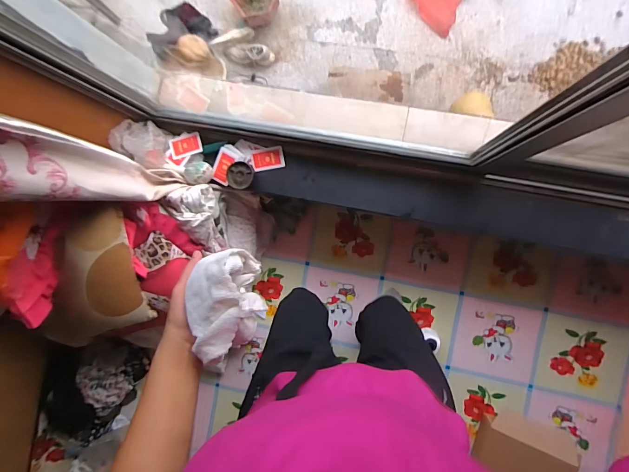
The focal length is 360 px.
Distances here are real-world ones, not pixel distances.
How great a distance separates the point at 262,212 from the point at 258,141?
0.259 metres

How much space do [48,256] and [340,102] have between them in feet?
2.691

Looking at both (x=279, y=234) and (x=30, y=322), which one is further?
(x=279, y=234)

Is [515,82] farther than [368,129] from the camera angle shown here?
Yes

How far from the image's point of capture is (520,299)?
1.220 m

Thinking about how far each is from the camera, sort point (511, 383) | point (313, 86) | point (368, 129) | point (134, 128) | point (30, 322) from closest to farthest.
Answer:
1. point (30, 322)
2. point (134, 128)
3. point (368, 129)
4. point (511, 383)
5. point (313, 86)

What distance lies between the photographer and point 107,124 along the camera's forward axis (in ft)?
2.795

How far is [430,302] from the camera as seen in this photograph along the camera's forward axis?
124.0 centimetres

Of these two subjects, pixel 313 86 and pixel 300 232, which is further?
pixel 313 86

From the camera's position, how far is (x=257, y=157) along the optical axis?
3.364 ft

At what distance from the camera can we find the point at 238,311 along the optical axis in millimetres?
400

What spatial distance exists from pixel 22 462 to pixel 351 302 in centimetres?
105.3

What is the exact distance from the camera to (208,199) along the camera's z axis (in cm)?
100.3

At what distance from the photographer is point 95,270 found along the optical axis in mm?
832

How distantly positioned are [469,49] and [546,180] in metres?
1.219

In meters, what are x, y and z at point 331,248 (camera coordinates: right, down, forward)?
(0.060, 0.046, 1.288)

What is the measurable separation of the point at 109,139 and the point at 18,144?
0.245 meters

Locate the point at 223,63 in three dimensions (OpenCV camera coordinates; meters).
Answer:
(-0.453, -0.859, 1.803)

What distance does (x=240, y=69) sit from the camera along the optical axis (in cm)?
183.7

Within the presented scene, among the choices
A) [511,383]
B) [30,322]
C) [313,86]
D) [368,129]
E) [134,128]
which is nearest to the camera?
[30,322]

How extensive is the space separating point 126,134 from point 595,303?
149.2 cm

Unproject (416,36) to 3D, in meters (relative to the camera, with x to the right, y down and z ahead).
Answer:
(0.519, -1.017, 1.839)

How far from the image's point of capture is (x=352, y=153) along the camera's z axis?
972 millimetres
